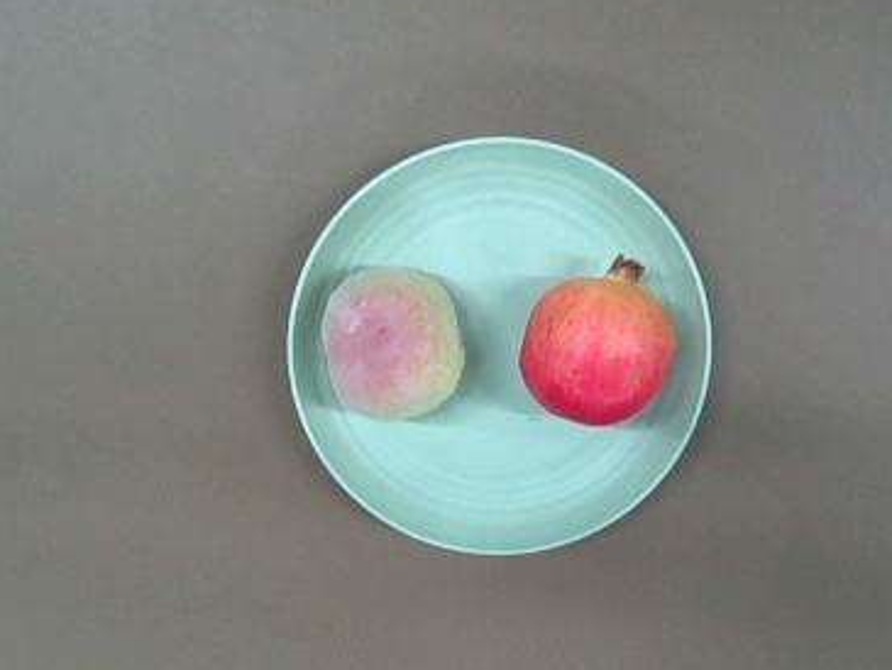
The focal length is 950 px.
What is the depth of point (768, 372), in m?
0.530
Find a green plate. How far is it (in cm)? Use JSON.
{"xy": [507, 218], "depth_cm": 50.9}
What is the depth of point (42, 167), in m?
0.510
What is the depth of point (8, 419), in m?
0.541
